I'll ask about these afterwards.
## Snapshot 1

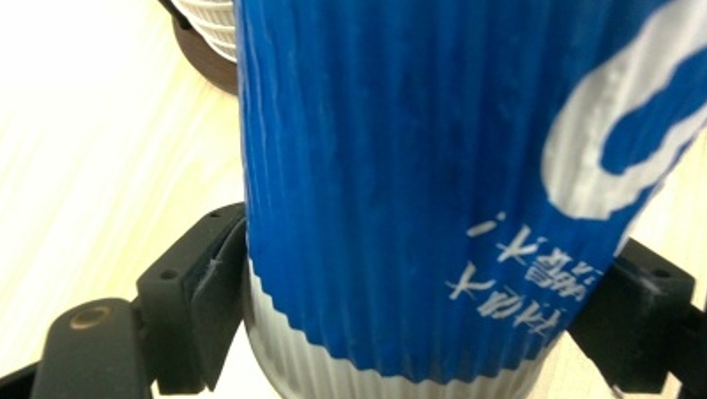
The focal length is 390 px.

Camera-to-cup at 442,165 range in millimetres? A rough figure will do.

45

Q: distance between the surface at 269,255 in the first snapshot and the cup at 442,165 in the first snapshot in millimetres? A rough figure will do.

32

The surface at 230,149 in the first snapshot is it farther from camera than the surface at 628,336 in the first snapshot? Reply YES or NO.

YES

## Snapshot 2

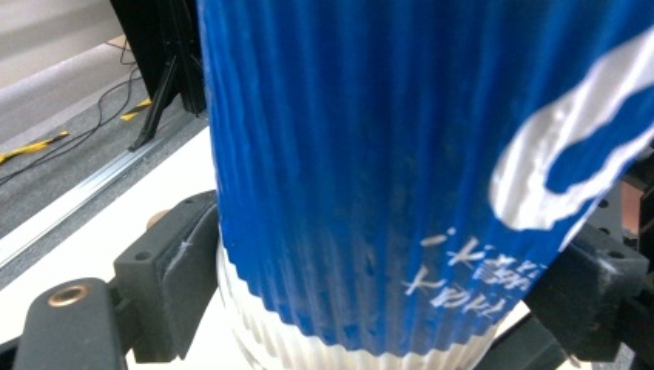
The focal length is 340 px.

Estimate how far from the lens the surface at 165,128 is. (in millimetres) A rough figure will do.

1560

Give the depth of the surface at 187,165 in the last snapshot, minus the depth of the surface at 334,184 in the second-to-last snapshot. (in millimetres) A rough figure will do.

456

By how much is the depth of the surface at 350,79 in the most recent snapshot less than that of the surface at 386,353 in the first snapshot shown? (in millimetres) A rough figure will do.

21

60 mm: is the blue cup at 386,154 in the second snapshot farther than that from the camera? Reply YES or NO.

NO

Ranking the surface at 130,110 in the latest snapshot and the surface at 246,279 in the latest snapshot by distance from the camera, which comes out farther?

surface at 130,110 in the latest snapshot

